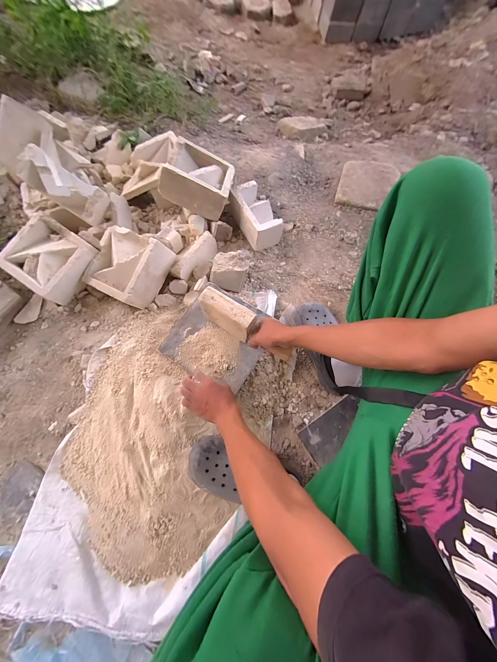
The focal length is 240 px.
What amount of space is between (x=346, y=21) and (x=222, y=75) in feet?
3.105

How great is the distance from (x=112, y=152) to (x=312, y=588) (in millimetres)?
1247

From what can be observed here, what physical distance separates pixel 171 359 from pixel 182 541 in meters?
0.408

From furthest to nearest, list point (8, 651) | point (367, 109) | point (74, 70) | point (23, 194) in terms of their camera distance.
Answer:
point (367, 109)
point (74, 70)
point (23, 194)
point (8, 651)

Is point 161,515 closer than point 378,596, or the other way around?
point 378,596

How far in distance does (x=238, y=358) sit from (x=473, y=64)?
1752mm

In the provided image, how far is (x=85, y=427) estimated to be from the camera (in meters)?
0.612

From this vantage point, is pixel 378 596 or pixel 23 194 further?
pixel 23 194

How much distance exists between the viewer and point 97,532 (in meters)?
0.547

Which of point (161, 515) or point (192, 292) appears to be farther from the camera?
point (192, 292)

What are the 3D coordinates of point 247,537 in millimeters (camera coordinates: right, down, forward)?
(-1, 243, 282)

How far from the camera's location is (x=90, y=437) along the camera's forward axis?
0.597 meters

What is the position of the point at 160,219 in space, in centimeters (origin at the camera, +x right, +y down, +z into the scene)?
(-32.7, -41.4, 87.6)

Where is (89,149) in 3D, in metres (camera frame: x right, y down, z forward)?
(-0.625, -0.714, 0.929)

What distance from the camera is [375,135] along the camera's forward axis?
4.125ft

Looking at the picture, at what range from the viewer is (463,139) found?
98.1cm

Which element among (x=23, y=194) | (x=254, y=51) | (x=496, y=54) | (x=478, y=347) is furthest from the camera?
(x=254, y=51)

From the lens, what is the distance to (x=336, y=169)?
3.018 feet

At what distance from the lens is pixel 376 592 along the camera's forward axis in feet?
0.552

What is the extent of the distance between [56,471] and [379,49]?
296.9 cm

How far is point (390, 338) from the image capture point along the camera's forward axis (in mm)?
351

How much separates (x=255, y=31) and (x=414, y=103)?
1.271 meters

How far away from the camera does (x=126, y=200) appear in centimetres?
81.9
